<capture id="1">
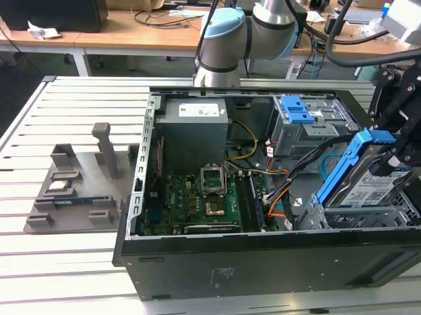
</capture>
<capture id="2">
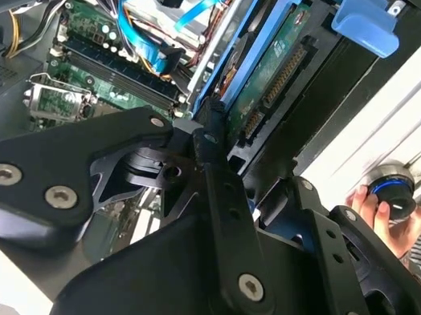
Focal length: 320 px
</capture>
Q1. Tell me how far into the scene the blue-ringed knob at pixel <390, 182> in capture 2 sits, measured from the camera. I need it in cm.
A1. 42.6 cm

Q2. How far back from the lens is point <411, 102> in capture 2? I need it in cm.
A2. 38.4 cm

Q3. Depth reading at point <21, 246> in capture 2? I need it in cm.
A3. 6.4 cm

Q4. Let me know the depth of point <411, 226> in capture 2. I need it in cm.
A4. 44.3 cm

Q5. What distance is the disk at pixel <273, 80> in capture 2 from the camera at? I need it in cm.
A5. 11.7 cm

